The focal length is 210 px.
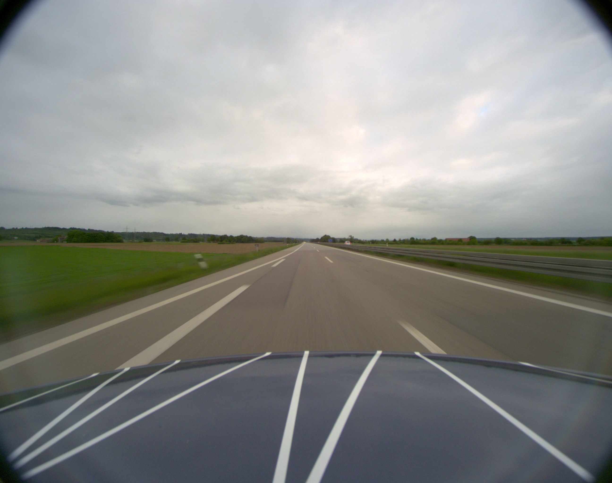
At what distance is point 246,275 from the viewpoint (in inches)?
433

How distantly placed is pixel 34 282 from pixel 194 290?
1737 centimetres

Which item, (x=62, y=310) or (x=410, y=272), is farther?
(x=410, y=272)

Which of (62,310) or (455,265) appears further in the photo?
(455,265)

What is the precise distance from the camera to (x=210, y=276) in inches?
440

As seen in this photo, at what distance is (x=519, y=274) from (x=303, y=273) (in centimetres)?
832

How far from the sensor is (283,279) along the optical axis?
9.57 meters

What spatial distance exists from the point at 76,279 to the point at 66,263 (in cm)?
1588

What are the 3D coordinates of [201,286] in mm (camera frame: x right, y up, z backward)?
(-4244, -1695, -8616)

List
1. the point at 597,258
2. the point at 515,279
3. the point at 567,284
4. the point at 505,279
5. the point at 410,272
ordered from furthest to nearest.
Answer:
the point at 597,258 > the point at 410,272 > the point at 505,279 > the point at 515,279 > the point at 567,284

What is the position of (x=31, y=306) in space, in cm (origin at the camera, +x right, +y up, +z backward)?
(-659, -149, -514)

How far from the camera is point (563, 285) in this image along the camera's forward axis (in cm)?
663

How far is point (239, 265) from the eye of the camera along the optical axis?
1610 cm

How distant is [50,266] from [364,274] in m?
34.6

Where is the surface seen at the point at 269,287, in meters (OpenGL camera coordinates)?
(-1.39, -1.61, -7.95)

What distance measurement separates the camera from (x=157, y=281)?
27.5 feet

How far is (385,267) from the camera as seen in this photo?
1298 cm

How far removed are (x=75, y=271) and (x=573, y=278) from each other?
3309 centimetres

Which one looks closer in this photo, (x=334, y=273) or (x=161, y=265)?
(x=334, y=273)

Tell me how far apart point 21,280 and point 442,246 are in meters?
52.3

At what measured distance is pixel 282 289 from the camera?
756 cm

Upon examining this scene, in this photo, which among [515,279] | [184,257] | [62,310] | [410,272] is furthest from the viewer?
[184,257]

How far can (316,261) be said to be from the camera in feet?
56.4
